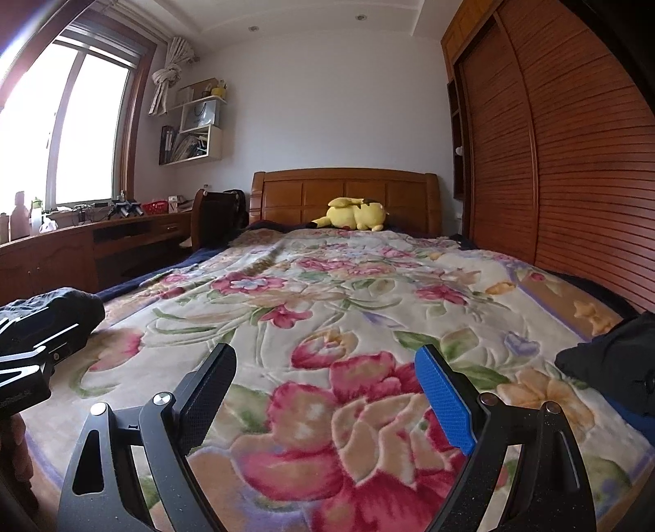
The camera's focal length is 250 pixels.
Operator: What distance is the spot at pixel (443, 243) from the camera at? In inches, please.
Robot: ~54.3in.
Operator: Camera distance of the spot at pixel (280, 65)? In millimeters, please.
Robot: ~1600mm.
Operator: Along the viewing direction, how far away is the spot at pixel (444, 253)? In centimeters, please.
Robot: ~104.2cm.
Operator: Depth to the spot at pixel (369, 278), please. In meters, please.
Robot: ~0.736m.
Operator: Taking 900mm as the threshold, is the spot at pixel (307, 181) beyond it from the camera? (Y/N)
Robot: Y.
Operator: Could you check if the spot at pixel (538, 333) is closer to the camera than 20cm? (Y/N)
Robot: N.
